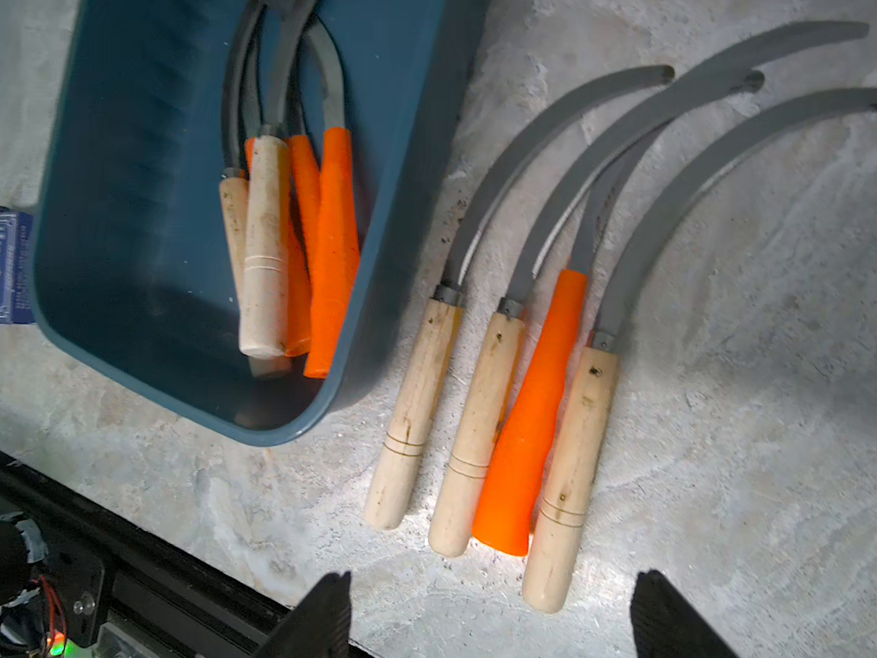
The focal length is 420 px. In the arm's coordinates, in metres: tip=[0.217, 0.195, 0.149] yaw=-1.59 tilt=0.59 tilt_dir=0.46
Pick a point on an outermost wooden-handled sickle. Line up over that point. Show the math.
Outermost wooden-handled sickle: pixel (586, 416)
Where the gripper would land: (557, 477)
Offset right in the image: about 0.014 m
Offset up in the image: about 0.028 m
Image right, in the arm's axes = (cos(yaw), sin(yaw)) = (cos(-1.59), sin(-1.59)) = (-0.019, -1.000)
Image up, in the arm's axes = (-sin(yaw), cos(yaw)) = (1.000, -0.019)
Move = offset right * image right + offset up * image up = 0.014 * (-0.019, -1.000) + 0.028 * (1.000, -0.019) = (0.028, -0.015) m
Goal = tip + move = (0.217, 0.195) + (0.028, -0.015) = (0.245, 0.180) m
Distance to move = sqrt(0.028^2 + (-0.015)^2) = 0.032 m
Lined up already (within 0.02 m)? 0.032 >= 0.02, so no
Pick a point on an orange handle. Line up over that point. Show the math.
Orange handle: pixel (528, 434)
Where the gripper would land: (557, 477)
Offset right in the image: about -0.015 m
Offset up in the image: about 0.018 m
Image right, in the arm's axes = (cos(yaw), sin(yaw)) = (cos(-1.59), sin(-1.59)) = (-0.019, -1.000)
Image up, in the arm's axes = (-sin(yaw), cos(yaw)) = (1.000, -0.019)
Move = offset right * image right + offset up * image up = -0.015 * (-0.019, -1.000) + 0.018 * (1.000, -0.019) = (0.018, 0.015) m
Goal = tip + move = (0.217, 0.195) + (0.018, 0.015) = (0.235, 0.210) m
Distance to move = sqrt(0.018^2 + 0.015^2) = 0.023 m
Lined up already (within 0.02 m)? 0.023 >= 0.02, so no
